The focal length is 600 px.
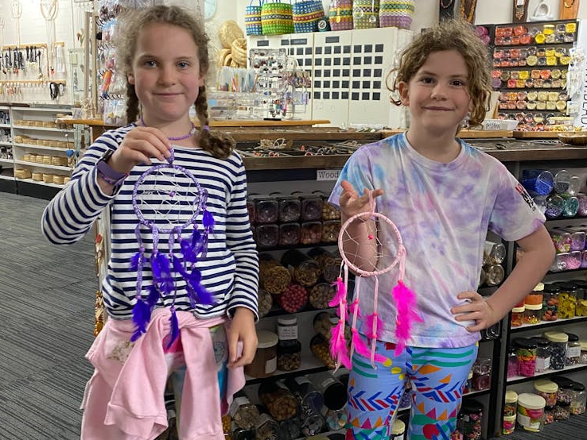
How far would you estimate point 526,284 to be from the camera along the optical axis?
1.70 meters

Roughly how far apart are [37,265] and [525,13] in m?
5.81

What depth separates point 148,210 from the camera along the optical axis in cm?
140

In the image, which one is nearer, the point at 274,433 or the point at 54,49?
the point at 274,433

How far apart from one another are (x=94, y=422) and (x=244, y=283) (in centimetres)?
51

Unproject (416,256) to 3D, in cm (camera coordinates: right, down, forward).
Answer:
(32, 10, 158)

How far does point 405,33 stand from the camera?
6.04m

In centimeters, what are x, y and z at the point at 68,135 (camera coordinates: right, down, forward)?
(-329, -124, 882)

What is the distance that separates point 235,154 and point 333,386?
128cm

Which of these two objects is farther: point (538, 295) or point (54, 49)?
point (54, 49)

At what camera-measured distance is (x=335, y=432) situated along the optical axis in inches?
98.2

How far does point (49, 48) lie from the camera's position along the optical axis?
9.74 meters

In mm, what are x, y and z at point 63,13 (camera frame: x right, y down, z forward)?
(-3622, -3246, 9500)

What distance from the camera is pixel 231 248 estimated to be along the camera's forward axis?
1576 millimetres

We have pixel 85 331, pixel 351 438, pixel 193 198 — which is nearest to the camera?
pixel 193 198

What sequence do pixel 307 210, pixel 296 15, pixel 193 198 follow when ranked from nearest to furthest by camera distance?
pixel 193 198
pixel 307 210
pixel 296 15

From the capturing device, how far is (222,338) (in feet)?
4.97

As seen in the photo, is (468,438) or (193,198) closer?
(193,198)

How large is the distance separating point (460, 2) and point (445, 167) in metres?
6.29

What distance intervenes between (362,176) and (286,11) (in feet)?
19.1

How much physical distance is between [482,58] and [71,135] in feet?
26.8

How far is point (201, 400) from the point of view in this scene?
1.47m

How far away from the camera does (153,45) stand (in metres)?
1.37
